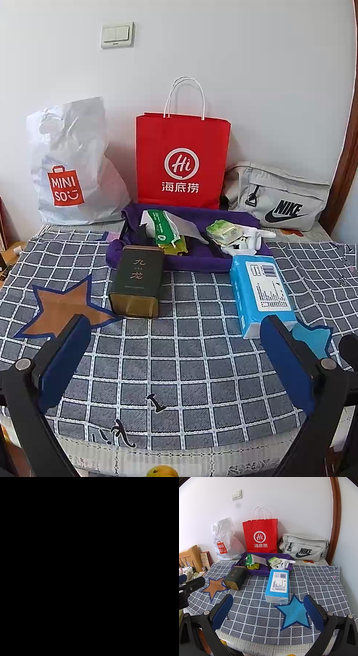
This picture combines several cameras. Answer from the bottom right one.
sensor-to-point at [340, 573] distance ... 19.8 inches
the point at [220, 526] depth (from camera) ... 17.7 inches
the point at [250, 542] z-depth ... 23.5 inches
